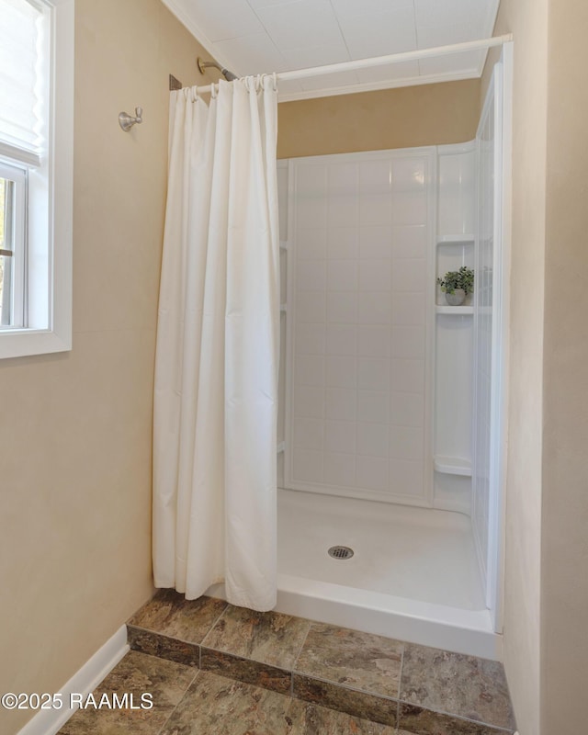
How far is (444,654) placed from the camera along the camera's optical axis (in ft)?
4.83

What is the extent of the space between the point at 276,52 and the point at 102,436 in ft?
6.21

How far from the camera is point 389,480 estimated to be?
2492 mm

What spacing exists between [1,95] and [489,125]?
167cm

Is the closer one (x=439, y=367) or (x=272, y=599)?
(x=272, y=599)

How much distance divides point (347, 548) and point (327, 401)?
81 cm

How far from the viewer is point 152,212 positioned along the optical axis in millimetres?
1655

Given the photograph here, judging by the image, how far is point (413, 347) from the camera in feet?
7.93

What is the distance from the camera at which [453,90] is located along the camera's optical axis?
7.54ft

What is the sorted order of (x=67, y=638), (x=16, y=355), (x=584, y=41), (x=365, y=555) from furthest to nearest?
1. (x=365, y=555)
2. (x=67, y=638)
3. (x=16, y=355)
4. (x=584, y=41)

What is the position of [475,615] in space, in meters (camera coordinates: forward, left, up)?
(1.53, -0.62, -0.85)

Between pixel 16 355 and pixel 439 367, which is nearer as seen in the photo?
pixel 16 355

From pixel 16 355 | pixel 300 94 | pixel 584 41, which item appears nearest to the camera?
pixel 584 41

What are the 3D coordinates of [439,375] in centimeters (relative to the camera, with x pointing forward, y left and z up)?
(240, -78, -4)

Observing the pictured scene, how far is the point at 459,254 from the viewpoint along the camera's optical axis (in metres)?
2.35

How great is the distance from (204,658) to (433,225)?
2.17 m

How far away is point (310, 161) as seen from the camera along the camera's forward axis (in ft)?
8.32

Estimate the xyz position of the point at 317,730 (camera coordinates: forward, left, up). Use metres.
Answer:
(1.30, -0.07, -1.05)

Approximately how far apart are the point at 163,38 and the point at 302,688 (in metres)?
2.32

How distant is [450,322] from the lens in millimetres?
2369

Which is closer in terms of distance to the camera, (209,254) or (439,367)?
(209,254)

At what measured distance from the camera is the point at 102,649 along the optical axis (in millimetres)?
1474

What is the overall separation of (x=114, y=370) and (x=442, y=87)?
215 centimetres
